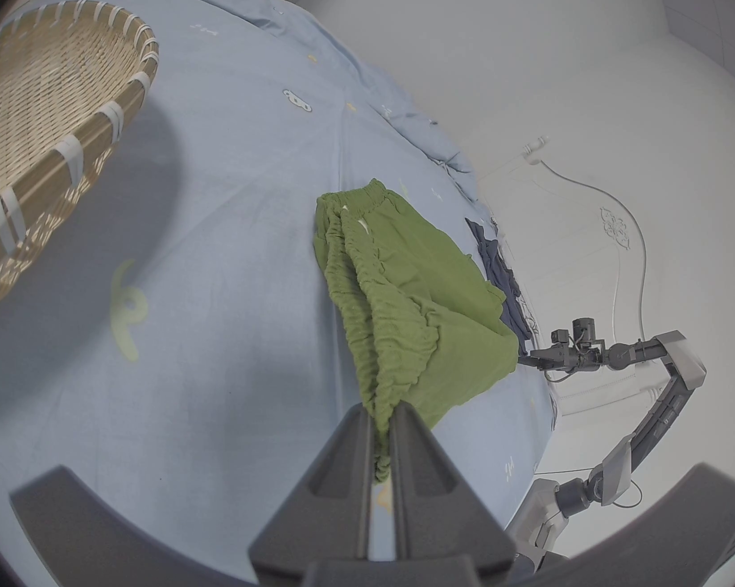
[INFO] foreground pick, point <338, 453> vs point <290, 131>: Point <338, 453>.
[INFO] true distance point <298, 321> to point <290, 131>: 23.2 centimetres.
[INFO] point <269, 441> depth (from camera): 11.6 centimetres.
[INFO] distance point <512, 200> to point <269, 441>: 141.3 centimetres.
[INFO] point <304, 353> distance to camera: 15.6 centimetres.
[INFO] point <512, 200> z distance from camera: 107.1 centimetres.
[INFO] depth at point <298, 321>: 16.2 centimetres.
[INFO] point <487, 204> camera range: 118.9 centimetres.
